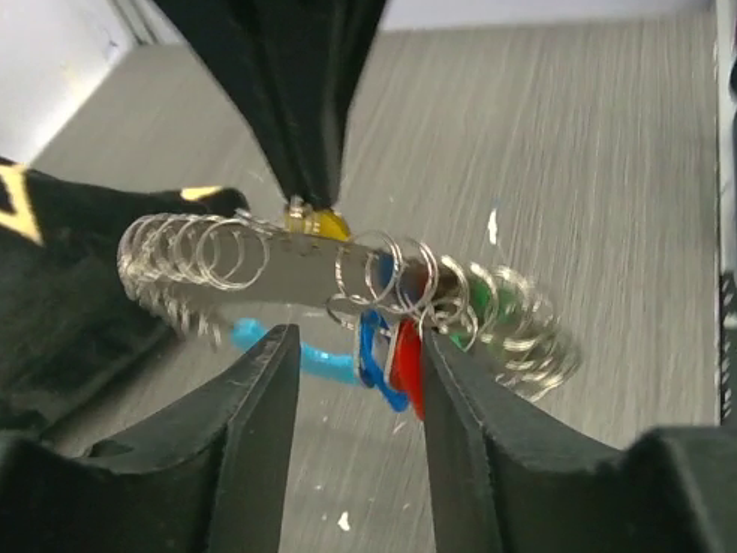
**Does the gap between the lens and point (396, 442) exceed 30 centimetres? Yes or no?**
yes

